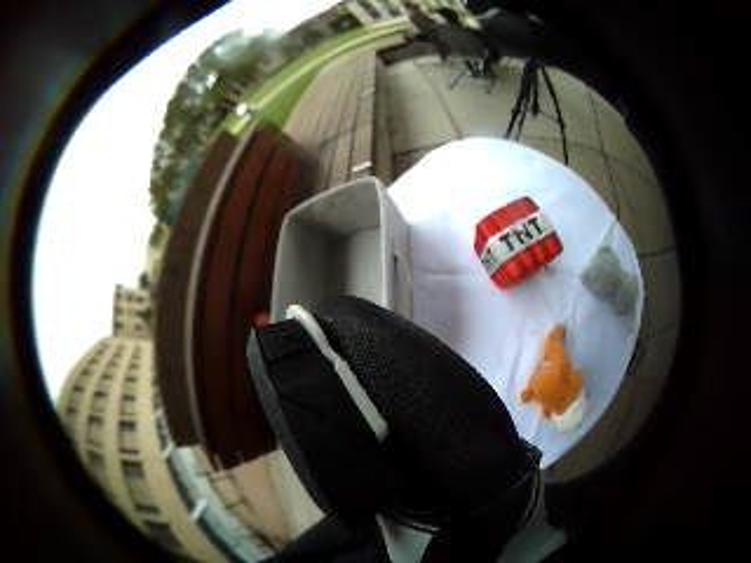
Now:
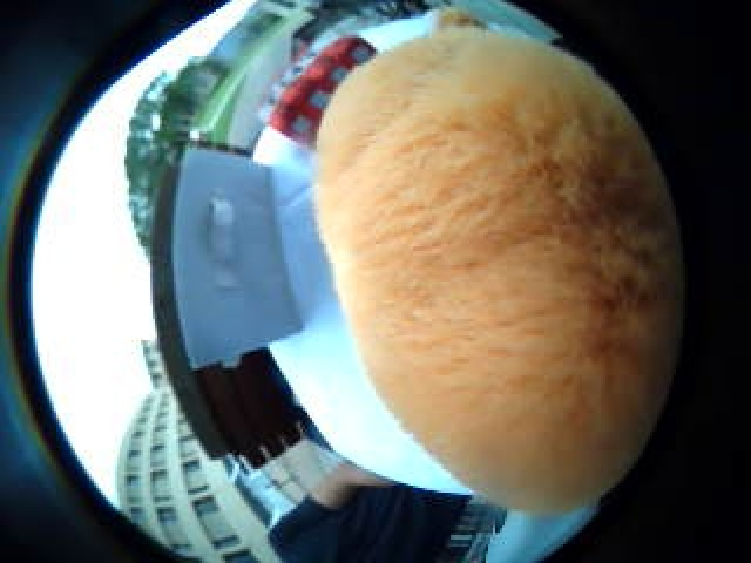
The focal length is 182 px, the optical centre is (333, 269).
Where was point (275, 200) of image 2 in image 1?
[415, 262]
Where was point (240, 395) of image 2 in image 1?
[233, 393]
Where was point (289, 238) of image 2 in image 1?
[427, 300]
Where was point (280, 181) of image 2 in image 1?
[424, 249]
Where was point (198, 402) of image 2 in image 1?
[179, 385]
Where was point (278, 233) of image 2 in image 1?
[415, 291]
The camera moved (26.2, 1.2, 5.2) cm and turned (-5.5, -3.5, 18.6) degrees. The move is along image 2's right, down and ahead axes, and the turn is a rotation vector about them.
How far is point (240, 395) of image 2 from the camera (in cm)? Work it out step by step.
In image 1: (233, 393)
Lens distortion: too large to triangulate
Depth by eye ≈ 82.6 cm
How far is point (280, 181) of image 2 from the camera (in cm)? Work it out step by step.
In image 1: (424, 249)
Lens distortion: too large to triangulate
Depth by eye ≈ 27.3 cm
